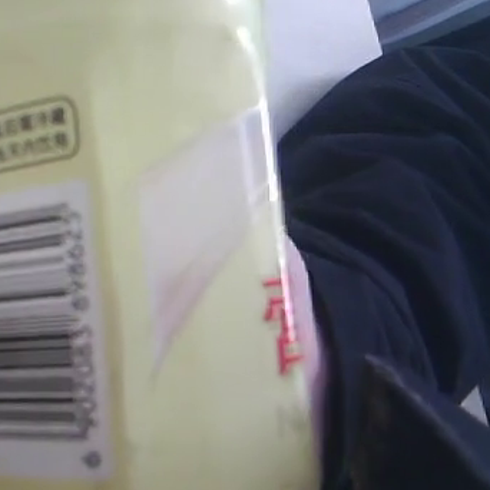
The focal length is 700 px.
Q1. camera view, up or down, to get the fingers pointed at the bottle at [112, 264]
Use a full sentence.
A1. To face the bottle at [112, 264] head-on, the arm should shift in its camera frame up.

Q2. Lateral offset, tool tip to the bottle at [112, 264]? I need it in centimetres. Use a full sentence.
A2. Compared with the fingertips, the bottle at [112, 264] sits off to the side by 0.6 centimeters left.

